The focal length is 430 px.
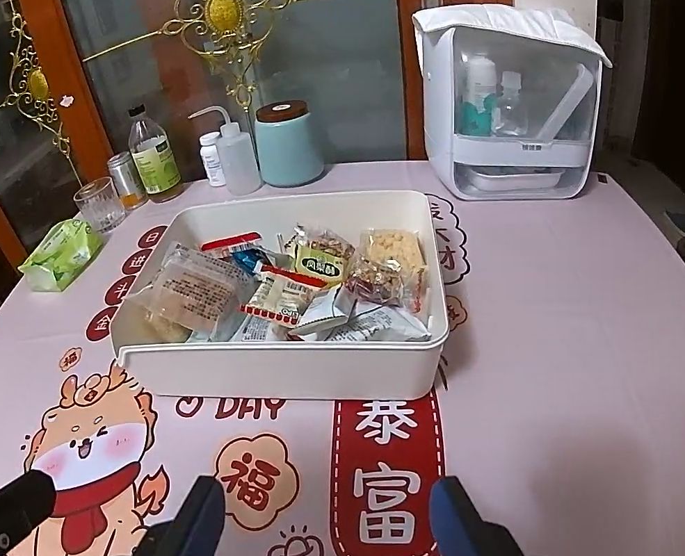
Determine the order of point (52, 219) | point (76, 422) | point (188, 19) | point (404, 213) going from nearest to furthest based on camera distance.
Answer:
point (76, 422), point (404, 213), point (188, 19), point (52, 219)

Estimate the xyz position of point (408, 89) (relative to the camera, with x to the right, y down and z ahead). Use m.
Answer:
(0.116, -0.341, 0.701)

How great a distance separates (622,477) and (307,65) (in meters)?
0.75

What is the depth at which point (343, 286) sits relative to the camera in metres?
0.41

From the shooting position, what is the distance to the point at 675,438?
0.981 feet

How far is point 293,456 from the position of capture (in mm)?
333

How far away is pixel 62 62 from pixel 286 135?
1.617 feet

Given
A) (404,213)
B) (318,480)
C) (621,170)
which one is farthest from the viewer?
(621,170)

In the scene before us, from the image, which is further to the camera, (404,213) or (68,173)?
(68,173)

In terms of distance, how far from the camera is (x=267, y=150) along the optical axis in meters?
0.68

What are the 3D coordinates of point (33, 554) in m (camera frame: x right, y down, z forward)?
(-0.300, 0.243, 0.259)

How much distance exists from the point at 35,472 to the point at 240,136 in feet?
2.09

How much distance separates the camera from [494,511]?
278 millimetres

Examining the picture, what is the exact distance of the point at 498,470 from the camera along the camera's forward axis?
0.30 metres

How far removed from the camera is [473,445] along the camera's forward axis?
0.33 m

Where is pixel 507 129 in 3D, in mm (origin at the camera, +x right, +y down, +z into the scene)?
(234, -224, 560)

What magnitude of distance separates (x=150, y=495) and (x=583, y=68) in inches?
29.18

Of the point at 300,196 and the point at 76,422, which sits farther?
the point at 300,196

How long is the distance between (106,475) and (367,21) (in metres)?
0.75

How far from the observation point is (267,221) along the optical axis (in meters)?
0.53

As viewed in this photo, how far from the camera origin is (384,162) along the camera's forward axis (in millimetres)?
757

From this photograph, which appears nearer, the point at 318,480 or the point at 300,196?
the point at 318,480

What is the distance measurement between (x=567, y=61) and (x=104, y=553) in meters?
0.79
